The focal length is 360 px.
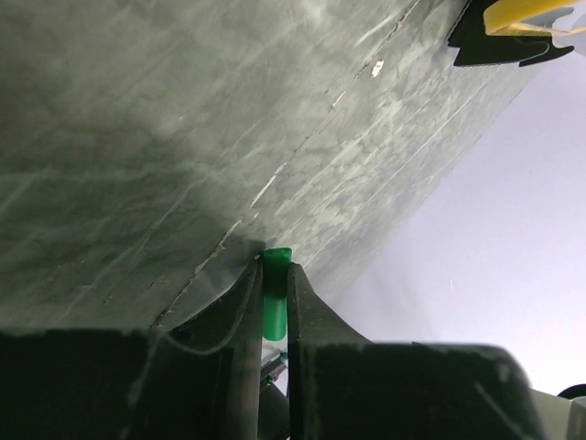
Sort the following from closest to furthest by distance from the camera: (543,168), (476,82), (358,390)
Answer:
1. (358,390)
2. (476,82)
3. (543,168)

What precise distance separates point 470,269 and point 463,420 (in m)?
0.719

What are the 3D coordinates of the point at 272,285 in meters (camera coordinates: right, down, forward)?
(-0.008, 0.025, 0.140)

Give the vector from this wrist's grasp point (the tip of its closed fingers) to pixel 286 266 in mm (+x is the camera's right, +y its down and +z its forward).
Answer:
(4, 0, -7)

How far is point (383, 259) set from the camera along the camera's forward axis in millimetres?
717

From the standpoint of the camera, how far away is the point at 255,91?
0.249ft

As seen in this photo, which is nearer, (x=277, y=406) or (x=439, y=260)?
(x=277, y=406)

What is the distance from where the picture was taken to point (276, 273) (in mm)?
140

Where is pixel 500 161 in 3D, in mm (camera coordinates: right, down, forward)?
(393, -114, 670)

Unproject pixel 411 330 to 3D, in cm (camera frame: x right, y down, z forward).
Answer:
(23.2, 20.9, 69.1)

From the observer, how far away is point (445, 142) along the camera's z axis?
346 millimetres

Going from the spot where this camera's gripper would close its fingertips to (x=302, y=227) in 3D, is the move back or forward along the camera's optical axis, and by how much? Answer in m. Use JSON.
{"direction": "forward", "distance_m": 0.024}

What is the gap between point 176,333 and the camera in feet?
0.235

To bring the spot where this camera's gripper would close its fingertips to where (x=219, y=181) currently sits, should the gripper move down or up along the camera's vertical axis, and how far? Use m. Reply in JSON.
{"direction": "up", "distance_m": 0.028}

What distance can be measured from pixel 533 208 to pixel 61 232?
759 millimetres

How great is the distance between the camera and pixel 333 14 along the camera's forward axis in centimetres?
7.8

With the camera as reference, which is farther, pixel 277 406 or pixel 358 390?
pixel 277 406

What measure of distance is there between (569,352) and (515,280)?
14.6 cm

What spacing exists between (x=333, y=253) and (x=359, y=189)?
95 millimetres

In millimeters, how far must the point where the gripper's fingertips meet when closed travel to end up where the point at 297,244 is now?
36

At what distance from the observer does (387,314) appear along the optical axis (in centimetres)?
70.6

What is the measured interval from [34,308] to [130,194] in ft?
0.097

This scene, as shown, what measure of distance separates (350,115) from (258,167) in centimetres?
4.4

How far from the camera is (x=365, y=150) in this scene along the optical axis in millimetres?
165

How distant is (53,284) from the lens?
6.9 centimetres

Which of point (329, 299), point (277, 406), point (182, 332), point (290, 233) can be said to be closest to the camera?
point (182, 332)

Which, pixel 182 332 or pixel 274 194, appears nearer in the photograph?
pixel 182 332
